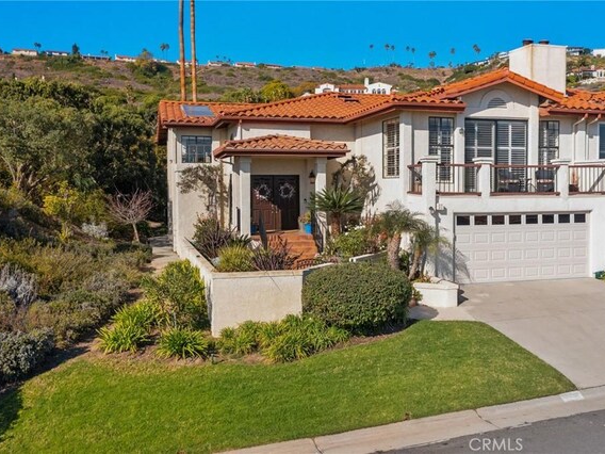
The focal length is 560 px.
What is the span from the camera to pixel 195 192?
64.1 feet

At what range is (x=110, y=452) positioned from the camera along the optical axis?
716 centimetres

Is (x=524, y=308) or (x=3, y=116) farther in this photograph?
(x=3, y=116)

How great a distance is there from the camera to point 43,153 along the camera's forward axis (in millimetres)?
21271

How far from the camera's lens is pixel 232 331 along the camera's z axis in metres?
10.7

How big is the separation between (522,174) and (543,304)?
5.23 meters

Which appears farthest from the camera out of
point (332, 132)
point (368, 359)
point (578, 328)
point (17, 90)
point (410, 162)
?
point (17, 90)

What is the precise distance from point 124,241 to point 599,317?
17900 millimetres

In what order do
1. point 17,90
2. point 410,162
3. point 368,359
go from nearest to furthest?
1. point 368,359
2. point 410,162
3. point 17,90

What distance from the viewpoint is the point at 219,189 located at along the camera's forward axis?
1958 cm

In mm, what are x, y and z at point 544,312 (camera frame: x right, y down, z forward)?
(5412, 1916, 12657)

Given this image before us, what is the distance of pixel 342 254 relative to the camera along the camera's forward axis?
1533 centimetres

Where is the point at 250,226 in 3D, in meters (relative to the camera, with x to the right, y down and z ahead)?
(-1.64, -0.02, 17.80)

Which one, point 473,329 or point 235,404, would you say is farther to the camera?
point 473,329

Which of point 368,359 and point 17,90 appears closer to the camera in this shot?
point 368,359

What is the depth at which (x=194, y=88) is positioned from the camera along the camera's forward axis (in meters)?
34.0

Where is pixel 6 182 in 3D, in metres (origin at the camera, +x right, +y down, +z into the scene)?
(-12.51, -1.87, 23.59)

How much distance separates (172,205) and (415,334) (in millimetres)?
13993

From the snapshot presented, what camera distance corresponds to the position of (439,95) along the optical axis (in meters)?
16.4

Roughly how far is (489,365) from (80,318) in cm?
778

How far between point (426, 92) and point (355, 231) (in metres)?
5.12

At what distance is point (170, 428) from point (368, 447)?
8.70ft

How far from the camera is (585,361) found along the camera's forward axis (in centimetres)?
1001
